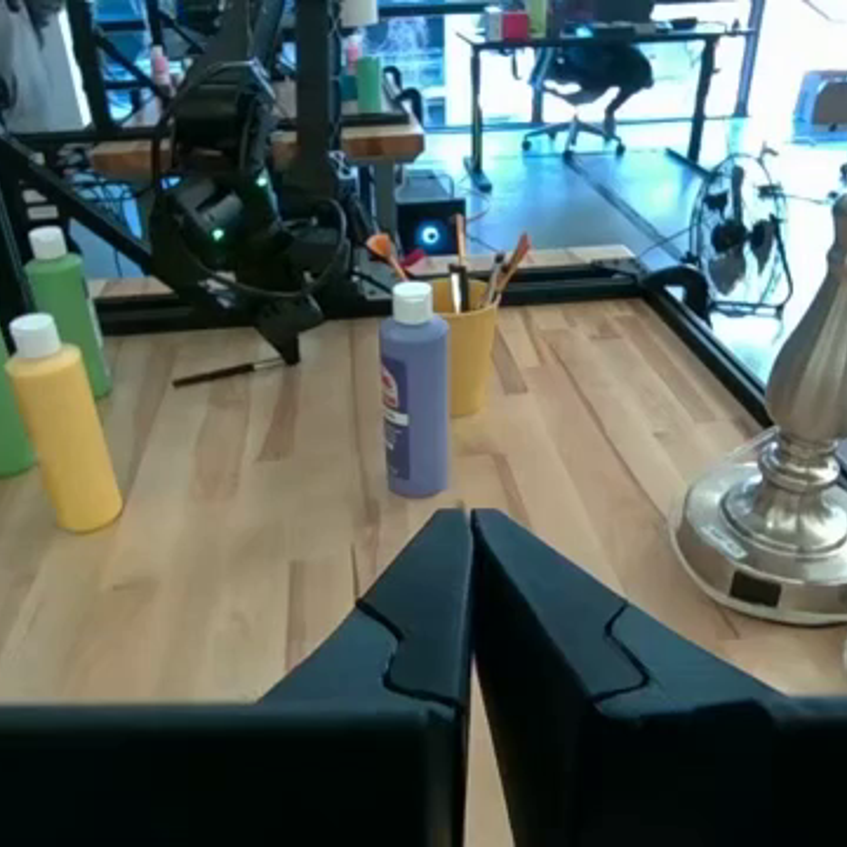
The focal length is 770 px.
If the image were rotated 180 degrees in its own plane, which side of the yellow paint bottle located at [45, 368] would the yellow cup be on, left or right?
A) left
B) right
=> A
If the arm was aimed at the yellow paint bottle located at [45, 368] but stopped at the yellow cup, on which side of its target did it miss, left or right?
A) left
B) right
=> B
